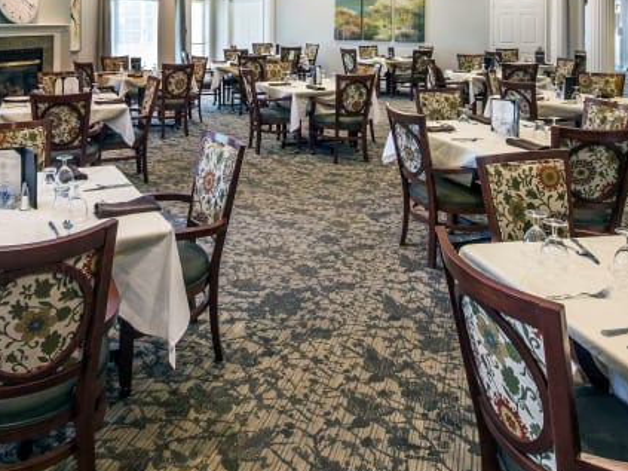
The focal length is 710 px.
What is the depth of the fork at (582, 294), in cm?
193.1
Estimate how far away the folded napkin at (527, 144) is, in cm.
441.6
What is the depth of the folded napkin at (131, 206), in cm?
277.5
